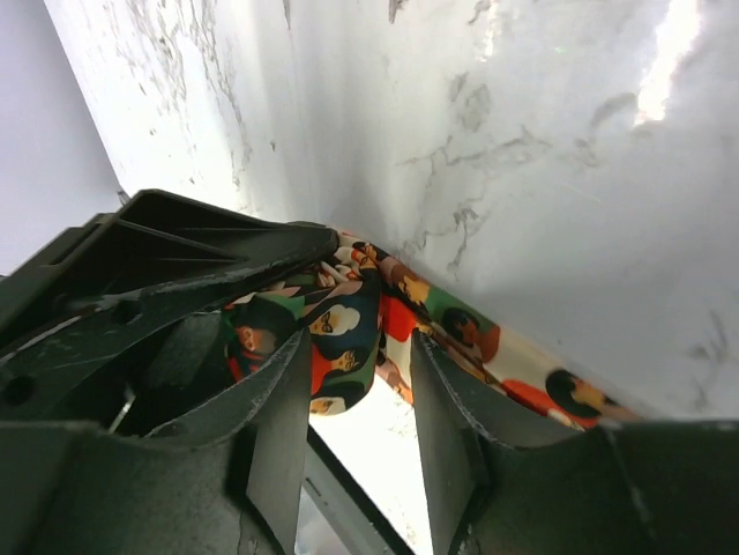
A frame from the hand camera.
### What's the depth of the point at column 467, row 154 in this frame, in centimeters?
It's 11.4 centimeters away.

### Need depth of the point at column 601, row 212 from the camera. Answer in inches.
I'd estimate 3.6 inches.

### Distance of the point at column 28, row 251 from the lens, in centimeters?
I'd say 69.6 centimeters.

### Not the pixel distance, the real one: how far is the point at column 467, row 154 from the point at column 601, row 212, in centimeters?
Roughly 3.6 centimeters.

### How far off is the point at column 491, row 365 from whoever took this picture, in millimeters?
It's about 134 millimeters away.

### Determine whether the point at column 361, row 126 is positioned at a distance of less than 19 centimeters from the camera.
Yep

